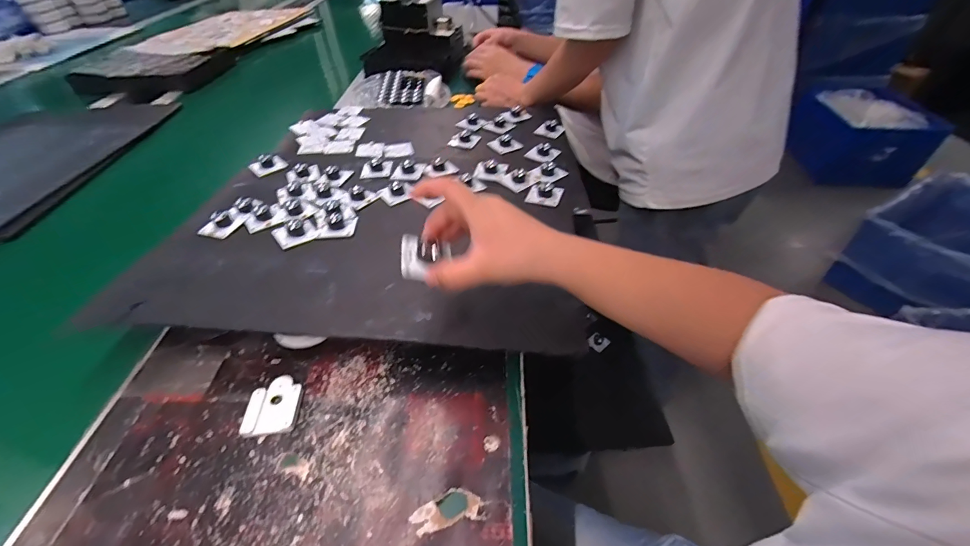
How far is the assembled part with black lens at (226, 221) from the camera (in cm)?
49.6
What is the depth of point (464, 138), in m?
0.679
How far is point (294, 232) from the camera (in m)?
0.475
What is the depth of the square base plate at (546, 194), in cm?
54.3
